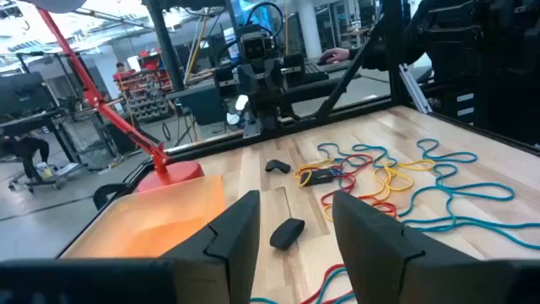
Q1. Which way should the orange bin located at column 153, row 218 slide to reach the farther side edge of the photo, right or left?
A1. right

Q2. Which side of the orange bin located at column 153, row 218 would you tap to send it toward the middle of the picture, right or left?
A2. left

